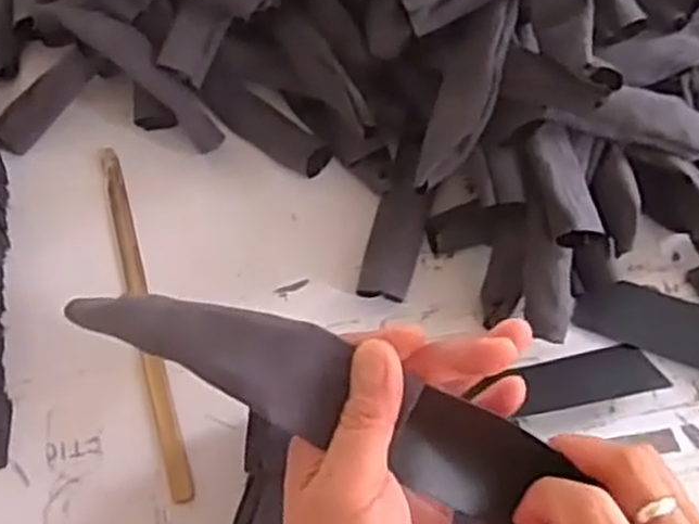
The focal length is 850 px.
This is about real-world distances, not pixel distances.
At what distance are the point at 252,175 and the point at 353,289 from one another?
119mm

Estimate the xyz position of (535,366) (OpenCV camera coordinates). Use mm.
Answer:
(121, 69, 572)

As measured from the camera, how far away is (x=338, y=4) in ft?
1.962

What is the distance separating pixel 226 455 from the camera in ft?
1.719

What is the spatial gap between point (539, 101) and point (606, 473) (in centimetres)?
28.4

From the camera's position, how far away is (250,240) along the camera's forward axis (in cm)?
60.6

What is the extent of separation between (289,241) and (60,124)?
0.207 metres

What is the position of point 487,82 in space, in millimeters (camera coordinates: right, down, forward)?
(86, -112, 542)

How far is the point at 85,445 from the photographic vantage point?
0.526m

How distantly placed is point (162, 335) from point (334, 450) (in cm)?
8.5

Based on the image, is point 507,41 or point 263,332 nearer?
point 263,332

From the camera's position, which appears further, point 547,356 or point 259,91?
point 259,91

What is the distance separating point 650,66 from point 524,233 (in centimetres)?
14.3

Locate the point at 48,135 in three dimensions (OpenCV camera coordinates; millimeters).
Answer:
(-232, -98, 638)

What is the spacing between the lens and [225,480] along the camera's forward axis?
0.517 meters

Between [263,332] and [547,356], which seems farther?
[547,356]

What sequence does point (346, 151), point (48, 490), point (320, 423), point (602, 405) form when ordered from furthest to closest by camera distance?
1. point (346, 151)
2. point (602, 405)
3. point (48, 490)
4. point (320, 423)

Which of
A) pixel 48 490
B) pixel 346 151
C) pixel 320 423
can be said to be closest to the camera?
pixel 320 423

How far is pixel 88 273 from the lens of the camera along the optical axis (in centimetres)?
58.0

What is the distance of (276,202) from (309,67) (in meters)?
0.099

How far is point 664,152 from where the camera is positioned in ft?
1.939

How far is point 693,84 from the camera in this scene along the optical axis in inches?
25.58

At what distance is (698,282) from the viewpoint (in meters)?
0.613
